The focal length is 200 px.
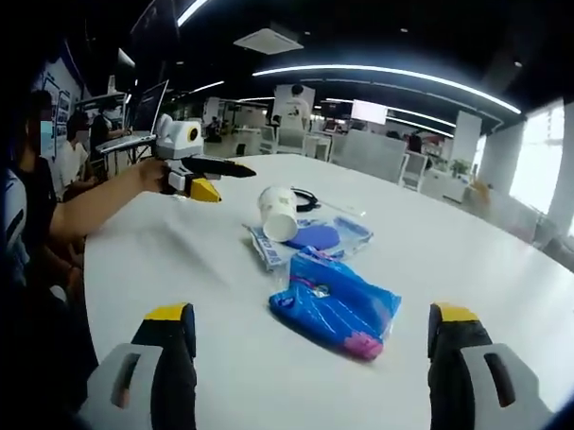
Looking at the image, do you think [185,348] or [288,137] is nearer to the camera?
[185,348]

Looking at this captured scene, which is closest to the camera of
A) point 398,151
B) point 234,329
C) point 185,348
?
point 185,348

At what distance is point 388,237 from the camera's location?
15.62 inches

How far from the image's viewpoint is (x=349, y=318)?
0.578ft

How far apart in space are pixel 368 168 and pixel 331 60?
3758 millimetres

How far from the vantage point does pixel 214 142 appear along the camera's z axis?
16.748 ft

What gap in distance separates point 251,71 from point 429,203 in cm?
575.9

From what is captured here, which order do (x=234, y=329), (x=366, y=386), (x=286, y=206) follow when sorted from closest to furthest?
(x=366, y=386)
(x=234, y=329)
(x=286, y=206)

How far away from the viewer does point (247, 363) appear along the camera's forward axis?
15.0 centimetres

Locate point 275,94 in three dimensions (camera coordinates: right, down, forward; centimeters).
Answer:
(-39.2, -335.7, 489.7)

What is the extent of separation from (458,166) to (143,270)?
3932mm

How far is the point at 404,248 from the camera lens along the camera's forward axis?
0.362 metres

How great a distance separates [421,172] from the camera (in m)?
2.151

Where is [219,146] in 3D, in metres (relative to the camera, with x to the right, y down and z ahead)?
(-1.783, -1.769, 4.838)

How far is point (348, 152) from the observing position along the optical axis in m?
1.420

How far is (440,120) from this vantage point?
3914 mm

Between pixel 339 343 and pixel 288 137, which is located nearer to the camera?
pixel 339 343

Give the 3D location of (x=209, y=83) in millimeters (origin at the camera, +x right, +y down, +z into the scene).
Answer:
(-2339, -3761, 4565)

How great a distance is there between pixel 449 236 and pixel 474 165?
6023mm

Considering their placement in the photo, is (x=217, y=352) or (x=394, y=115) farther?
(x=394, y=115)

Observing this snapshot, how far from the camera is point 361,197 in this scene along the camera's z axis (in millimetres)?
623

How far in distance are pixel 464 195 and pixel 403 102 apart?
342.2 cm

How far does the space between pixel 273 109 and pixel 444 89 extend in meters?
4.589
